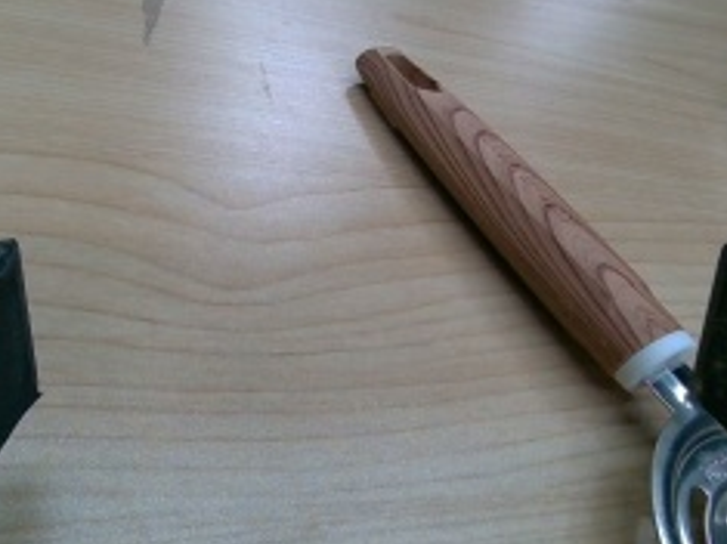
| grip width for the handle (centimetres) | 1.8 |
